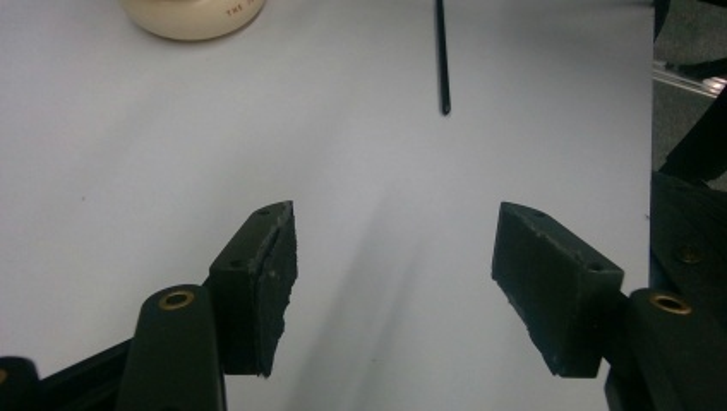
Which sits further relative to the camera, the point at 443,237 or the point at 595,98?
the point at 595,98

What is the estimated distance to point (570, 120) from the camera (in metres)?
0.25

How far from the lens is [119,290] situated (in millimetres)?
182

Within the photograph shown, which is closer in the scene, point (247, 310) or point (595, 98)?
point (247, 310)

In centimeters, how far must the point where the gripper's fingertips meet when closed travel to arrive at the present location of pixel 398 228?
9.3

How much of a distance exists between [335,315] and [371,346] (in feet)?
0.07

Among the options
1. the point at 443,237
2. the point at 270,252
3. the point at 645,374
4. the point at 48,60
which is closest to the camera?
the point at 645,374

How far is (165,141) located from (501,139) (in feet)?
0.68

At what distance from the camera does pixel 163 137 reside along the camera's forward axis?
22.4cm

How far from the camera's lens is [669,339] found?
0.189 ft

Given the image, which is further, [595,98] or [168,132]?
[595,98]

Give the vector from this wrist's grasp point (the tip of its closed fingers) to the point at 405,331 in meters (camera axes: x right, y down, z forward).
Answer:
(0.011, 0.054, 0.067)

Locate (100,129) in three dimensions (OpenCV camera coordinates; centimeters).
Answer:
(-16.0, -4.7, 22.4)

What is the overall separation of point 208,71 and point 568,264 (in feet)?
0.82

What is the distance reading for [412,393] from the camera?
16.9 centimetres

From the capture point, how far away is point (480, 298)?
0.624ft

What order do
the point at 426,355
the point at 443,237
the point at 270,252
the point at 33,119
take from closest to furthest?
the point at 270,252
the point at 426,355
the point at 443,237
the point at 33,119

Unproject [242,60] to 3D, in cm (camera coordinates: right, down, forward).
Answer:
(-8.3, -10.0, 25.5)

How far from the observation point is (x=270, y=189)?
212 mm

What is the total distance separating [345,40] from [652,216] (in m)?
0.27

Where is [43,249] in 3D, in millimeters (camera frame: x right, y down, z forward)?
(-164, 22, 189)

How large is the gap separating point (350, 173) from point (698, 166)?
457 mm

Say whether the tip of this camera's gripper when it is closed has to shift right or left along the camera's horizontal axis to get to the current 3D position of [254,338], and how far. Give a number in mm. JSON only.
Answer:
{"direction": "left", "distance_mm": 30}

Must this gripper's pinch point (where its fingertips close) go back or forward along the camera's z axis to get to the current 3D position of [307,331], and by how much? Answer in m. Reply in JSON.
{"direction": "forward", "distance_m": 0.065}

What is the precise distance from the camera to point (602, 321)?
0.233 feet

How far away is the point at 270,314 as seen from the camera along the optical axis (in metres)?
0.07

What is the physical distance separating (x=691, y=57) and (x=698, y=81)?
10.2 centimetres
